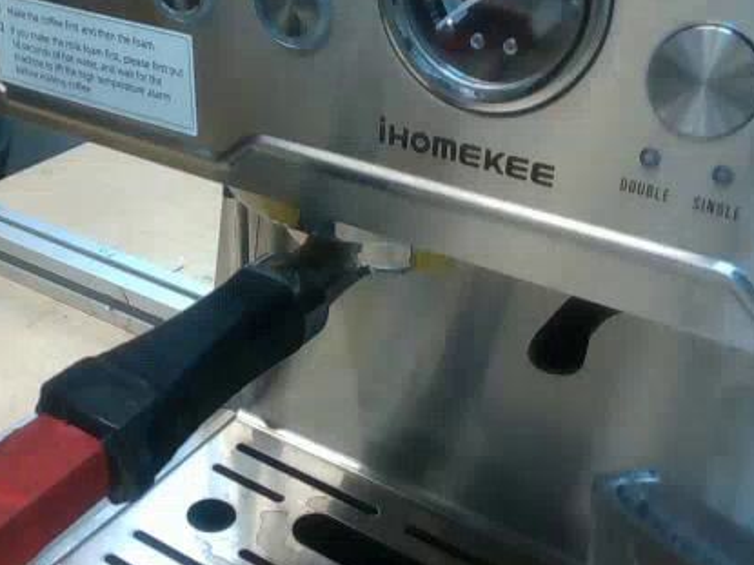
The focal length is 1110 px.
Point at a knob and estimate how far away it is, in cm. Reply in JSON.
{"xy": [705, 79], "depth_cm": 19.3}
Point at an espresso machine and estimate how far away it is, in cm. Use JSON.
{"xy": [324, 75], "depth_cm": 23.9}
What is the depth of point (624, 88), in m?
0.202
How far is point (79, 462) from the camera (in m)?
0.231
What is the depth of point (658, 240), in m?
0.211
